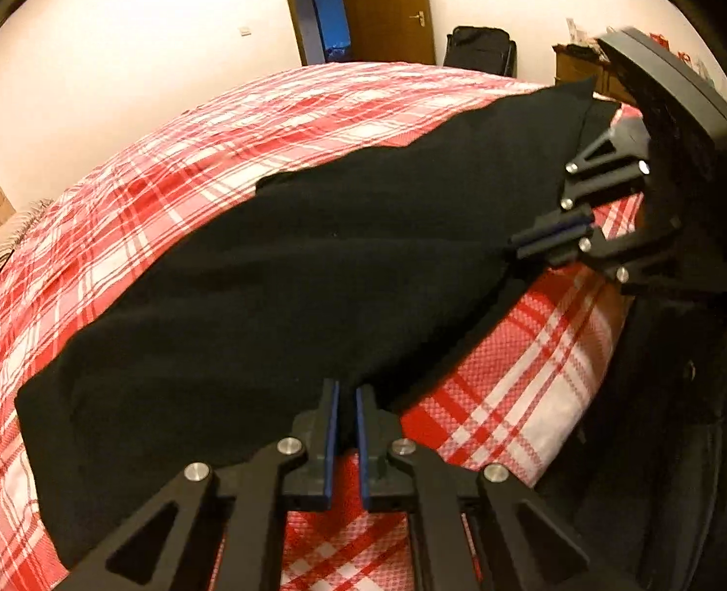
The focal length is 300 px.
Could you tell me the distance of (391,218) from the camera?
0.170 m

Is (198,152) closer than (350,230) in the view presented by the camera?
No

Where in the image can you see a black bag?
(481, 46)

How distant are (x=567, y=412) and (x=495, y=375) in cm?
5.1

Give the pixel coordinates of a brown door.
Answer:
(384, 17)

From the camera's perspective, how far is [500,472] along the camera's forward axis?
61 millimetres

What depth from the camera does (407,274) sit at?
0.148 meters

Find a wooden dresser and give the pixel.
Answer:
(580, 61)

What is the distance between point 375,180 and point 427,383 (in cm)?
13.3

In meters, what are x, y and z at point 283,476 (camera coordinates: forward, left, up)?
(0.066, 0.020, -0.047)

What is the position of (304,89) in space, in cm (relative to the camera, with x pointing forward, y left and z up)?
(62.7, 14.1, 53.4)

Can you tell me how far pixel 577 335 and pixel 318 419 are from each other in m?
0.151

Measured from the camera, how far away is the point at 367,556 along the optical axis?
0.088 metres

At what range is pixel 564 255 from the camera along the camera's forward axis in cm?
13.8

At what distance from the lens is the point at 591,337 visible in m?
0.141

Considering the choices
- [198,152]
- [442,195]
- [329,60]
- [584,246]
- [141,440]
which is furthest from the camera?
[329,60]

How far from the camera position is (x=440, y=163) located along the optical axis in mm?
216

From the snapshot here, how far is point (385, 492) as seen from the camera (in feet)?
0.203

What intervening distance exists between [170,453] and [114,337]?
8.0 centimetres

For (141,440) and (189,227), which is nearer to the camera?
(141,440)
